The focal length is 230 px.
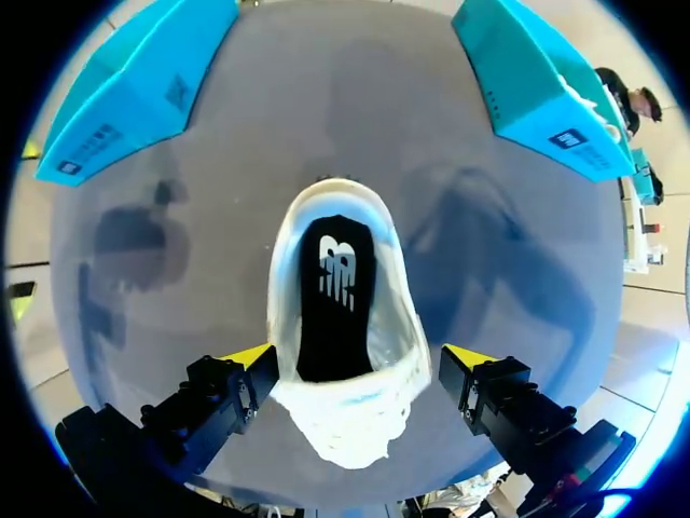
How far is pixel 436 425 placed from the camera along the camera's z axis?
249mm

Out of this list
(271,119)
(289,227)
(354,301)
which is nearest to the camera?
(289,227)

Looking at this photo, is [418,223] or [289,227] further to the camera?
[418,223]

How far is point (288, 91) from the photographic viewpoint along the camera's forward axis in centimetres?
19.8

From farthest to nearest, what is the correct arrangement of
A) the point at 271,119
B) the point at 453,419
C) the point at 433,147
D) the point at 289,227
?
the point at 453,419 → the point at 433,147 → the point at 271,119 → the point at 289,227

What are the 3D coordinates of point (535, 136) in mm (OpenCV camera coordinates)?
(246, -181, 208)

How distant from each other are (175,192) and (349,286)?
22.9 centimetres

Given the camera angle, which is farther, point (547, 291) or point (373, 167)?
point (547, 291)

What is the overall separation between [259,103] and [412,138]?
0.183m

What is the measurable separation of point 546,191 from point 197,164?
48.1 centimetres

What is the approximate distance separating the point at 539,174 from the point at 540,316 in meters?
0.223

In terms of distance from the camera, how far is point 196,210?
194mm

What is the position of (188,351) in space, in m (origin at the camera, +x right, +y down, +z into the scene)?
(-0.205, 0.103, 0.200)

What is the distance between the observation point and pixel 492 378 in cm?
6.6

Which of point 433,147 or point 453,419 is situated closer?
point 433,147

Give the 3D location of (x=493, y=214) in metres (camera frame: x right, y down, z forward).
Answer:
(0.164, -0.063, 0.241)

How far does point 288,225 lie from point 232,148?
16.3 centimetres

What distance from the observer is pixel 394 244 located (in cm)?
13.4

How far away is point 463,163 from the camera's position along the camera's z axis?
231 mm

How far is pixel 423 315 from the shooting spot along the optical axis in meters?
0.235

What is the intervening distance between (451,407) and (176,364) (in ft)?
1.213

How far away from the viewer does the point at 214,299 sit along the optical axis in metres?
0.203

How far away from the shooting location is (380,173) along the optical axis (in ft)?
0.718
